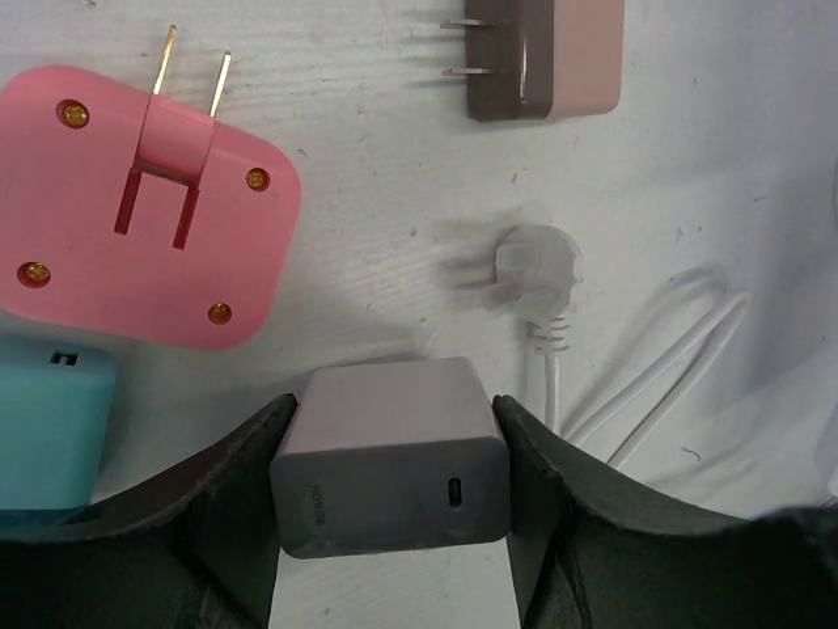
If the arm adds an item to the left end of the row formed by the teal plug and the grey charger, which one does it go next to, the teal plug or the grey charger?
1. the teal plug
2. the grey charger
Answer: 1. the teal plug
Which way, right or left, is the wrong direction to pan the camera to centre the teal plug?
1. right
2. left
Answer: 1. right
